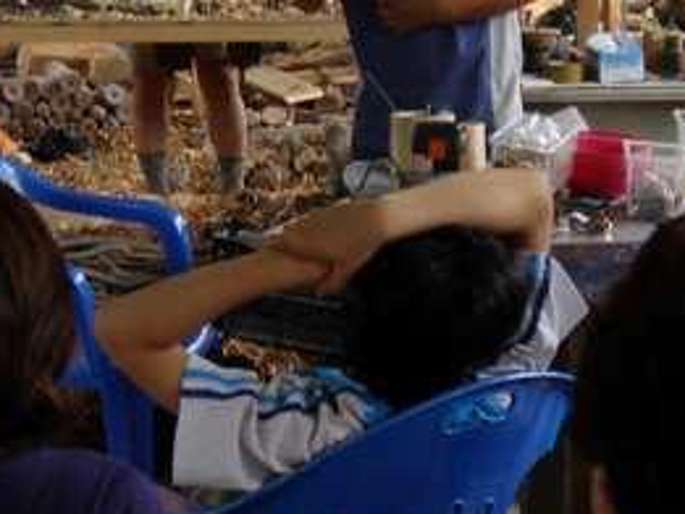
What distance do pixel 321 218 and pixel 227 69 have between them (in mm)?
4303

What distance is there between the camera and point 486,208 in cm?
253

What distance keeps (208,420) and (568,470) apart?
1.38m

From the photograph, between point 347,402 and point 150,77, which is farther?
point 150,77

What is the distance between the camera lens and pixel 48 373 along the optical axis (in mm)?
1634

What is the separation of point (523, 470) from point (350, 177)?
1.16 metres

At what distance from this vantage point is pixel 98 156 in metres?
7.99

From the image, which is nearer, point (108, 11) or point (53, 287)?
point (53, 287)

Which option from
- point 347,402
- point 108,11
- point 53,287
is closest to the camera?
point 53,287

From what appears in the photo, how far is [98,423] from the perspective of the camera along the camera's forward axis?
364cm

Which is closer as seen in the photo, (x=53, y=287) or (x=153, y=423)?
(x=53, y=287)

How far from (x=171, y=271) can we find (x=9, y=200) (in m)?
2.01

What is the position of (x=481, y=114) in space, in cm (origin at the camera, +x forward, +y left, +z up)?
(428, -33, 34)

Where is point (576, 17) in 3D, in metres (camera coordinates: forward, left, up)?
(5.64, -0.73, 0.75)

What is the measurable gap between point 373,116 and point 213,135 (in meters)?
2.73

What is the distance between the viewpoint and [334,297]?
2694 mm

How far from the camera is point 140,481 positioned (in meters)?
1.62

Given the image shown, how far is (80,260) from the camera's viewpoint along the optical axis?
510 centimetres

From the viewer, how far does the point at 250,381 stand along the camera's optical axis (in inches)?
92.8

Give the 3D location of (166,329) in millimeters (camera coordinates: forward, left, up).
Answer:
(2342, 226, -93)

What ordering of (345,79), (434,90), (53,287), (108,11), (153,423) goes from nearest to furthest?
(53,287)
(153,423)
(434,90)
(108,11)
(345,79)

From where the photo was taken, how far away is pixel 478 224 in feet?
8.17

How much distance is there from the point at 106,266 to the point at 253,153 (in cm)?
286
